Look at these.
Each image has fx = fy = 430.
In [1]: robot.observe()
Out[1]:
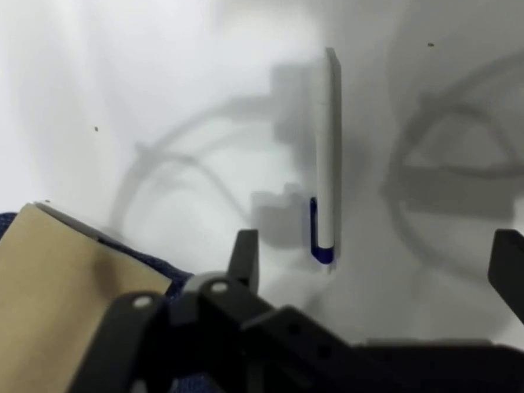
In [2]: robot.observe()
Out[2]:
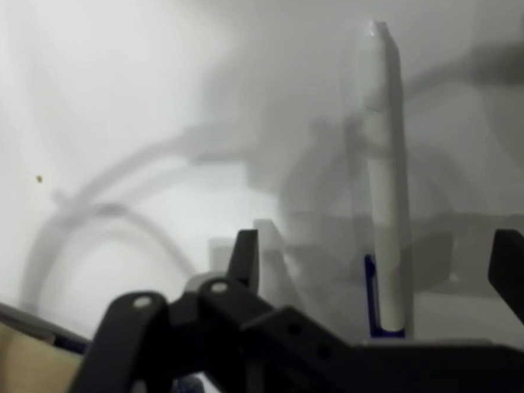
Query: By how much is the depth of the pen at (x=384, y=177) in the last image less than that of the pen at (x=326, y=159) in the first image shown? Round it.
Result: 9 centimeters
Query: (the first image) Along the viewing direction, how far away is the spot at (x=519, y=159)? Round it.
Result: 25 centimeters
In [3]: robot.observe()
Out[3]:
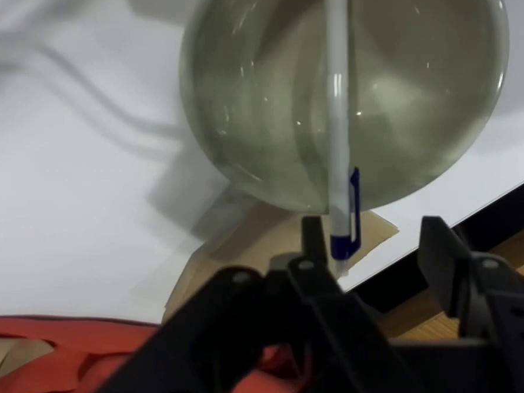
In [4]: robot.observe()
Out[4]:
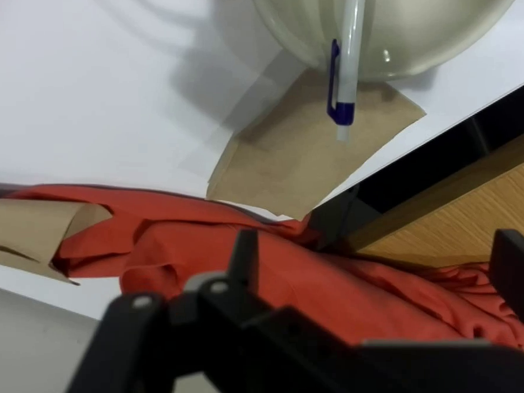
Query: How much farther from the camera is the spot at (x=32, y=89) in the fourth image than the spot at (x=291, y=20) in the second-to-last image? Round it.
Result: 13 centimeters
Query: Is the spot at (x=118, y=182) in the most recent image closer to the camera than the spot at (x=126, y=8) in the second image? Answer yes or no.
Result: no
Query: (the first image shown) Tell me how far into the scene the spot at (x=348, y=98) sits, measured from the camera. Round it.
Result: 24 centimeters
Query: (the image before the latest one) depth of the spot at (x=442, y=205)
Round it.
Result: 30 centimeters
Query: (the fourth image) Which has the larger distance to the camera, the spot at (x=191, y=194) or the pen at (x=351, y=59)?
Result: the spot at (x=191, y=194)
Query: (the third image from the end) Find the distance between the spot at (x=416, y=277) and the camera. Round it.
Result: 18 centimeters
